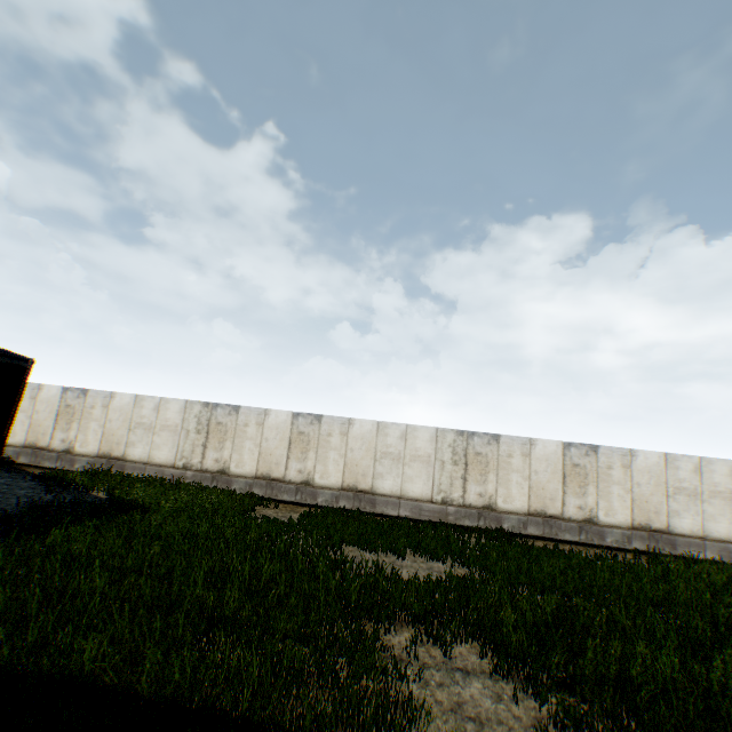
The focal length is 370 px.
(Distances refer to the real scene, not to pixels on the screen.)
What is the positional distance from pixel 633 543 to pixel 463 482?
6366 mm

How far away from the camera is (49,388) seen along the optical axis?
17062 mm

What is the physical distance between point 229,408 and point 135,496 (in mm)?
4928

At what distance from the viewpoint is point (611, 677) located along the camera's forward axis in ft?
16.8

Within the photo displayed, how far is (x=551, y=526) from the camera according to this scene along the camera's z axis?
13.9 metres

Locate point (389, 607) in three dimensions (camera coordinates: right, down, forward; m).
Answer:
(0.43, 4.41, 6.68)

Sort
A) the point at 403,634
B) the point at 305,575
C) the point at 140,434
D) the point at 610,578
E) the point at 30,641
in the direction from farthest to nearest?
the point at 140,434 > the point at 610,578 > the point at 305,575 > the point at 403,634 > the point at 30,641

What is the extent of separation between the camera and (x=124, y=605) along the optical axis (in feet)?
19.3

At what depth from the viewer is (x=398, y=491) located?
14.7m

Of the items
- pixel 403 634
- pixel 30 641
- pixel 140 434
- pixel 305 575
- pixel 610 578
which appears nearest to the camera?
pixel 30 641

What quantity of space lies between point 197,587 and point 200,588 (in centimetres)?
38

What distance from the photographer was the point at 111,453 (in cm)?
1619

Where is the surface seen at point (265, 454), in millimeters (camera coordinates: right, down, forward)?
(-4238, 3754, 15500)

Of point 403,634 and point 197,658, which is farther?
point 403,634

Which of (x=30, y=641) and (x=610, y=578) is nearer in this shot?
(x=30, y=641)

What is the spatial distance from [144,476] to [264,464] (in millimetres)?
5350

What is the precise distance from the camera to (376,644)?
5949 millimetres

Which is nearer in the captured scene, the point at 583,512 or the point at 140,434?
the point at 583,512

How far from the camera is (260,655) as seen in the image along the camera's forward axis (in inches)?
185

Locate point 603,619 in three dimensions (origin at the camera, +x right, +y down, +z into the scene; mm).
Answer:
(4339, 4632, 6691)

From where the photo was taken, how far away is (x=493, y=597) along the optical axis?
7.38 m

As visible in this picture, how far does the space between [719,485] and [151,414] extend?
2299 centimetres

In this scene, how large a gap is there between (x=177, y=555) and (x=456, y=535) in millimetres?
8590
